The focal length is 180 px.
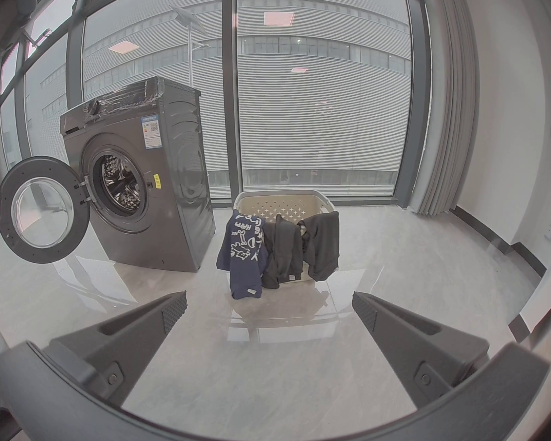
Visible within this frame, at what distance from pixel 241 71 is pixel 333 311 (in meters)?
1.503

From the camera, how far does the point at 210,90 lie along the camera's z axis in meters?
0.989

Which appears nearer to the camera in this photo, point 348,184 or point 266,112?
point 266,112

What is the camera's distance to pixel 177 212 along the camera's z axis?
0.619m

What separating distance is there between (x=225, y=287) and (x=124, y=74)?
68.38 inches

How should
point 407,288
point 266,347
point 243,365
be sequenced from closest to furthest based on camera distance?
point 243,365 < point 266,347 < point 407,288

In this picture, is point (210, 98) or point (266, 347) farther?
point (210, 98)

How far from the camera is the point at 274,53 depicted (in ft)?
2.968

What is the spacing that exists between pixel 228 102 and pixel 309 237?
3.132 ft

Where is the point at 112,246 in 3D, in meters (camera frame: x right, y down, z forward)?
(-0.865, 0.158, 0.716)

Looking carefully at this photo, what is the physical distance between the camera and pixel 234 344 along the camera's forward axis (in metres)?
0.539

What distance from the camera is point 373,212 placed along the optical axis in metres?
1.367

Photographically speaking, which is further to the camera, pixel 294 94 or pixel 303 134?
pixel 303 134

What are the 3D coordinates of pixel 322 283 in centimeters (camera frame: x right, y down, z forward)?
(21.6, 29.1, 78.1)

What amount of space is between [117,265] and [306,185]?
1.454m

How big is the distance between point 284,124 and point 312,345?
130.8cm

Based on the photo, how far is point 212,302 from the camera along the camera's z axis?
68.4 cm

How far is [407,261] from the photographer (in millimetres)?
871

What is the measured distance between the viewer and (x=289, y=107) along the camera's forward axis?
112.0 cm

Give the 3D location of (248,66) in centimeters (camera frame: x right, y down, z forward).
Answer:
(-17.3, -105.6, 94.5)

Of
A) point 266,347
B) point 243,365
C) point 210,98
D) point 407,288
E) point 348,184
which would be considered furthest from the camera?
point 348,184

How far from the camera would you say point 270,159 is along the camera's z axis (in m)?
1.314

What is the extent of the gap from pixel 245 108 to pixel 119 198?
99.9 centimetres
